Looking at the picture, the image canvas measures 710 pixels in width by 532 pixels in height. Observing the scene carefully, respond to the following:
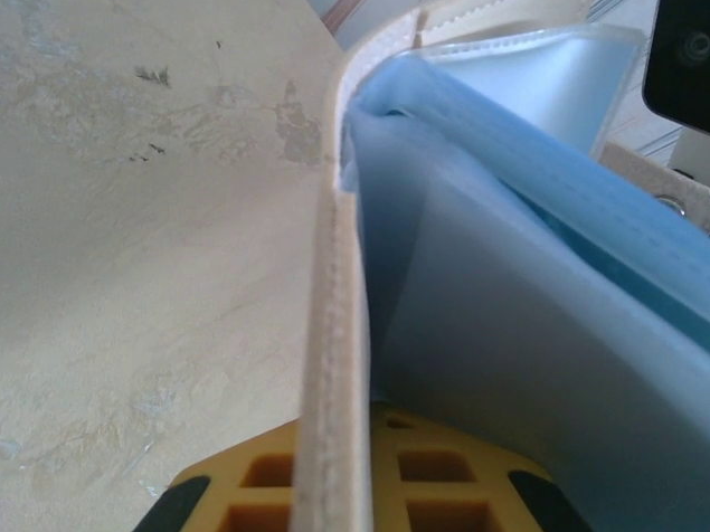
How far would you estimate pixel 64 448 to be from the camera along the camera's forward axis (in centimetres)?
22.9

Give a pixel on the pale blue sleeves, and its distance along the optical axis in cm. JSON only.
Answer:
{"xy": [512, 332], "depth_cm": 6.7}

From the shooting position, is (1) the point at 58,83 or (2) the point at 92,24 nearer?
(1) the point at 58,83

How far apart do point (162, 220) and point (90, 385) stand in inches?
4.92

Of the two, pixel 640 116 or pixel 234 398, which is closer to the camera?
pixel 234 398

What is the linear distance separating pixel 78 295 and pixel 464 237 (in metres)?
0.270

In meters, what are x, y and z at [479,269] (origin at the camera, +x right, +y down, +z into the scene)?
(0.019, 0.001, 0.067)

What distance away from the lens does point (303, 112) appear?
0.488 metres

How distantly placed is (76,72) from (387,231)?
352 mm

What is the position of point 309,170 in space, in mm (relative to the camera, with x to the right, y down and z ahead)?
(-48, -100, 455)

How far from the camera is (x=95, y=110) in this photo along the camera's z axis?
31.6 cm

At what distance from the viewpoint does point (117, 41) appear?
35.2 centimetres

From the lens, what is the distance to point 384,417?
83 mm

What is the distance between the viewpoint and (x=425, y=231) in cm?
6.9

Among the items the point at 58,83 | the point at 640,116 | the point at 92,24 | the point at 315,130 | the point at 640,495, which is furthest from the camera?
the point at 640,116

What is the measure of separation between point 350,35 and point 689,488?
0.716 metres

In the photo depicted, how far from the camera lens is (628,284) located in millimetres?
63

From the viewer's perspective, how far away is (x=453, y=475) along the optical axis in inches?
2.79
